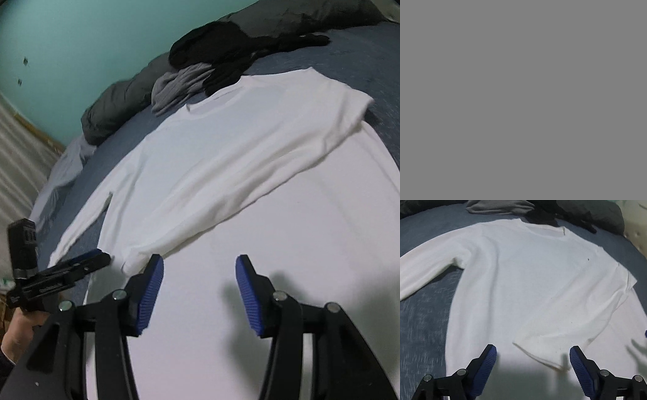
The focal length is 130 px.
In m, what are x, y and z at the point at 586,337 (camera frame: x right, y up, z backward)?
(0.092, -0.054, -0.168)

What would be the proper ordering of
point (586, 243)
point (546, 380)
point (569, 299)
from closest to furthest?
point (546, 380) → point (569, 299) → point (586, 243)

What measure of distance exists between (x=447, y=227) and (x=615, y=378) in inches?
19.64

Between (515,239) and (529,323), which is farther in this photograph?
(515,239)

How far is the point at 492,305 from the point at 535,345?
77 millimetres

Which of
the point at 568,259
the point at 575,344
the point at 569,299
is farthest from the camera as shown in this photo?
the point at 568,259

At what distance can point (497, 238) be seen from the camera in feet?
0.90

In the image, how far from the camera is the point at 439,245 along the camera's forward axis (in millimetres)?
226

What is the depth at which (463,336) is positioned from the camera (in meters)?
0.14

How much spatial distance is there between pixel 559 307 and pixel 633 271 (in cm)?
53.2

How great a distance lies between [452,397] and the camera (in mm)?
45

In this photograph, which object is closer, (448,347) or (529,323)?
(448,347)

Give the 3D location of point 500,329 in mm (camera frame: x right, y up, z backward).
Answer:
(-29, -36, -154)

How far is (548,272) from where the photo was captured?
0.24 m

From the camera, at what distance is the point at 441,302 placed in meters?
0.16

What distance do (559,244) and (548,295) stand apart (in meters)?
0.21

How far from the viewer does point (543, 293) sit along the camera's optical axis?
0.668 feet

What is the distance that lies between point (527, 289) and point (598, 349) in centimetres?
14.5

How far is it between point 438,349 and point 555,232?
0.45 m

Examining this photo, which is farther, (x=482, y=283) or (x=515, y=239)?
(x=515, y=239)

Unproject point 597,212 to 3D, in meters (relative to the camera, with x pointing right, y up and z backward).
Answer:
(0.508, 0.654, -0.654)

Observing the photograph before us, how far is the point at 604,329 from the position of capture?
0.600ft

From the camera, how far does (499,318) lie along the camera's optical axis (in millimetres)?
163
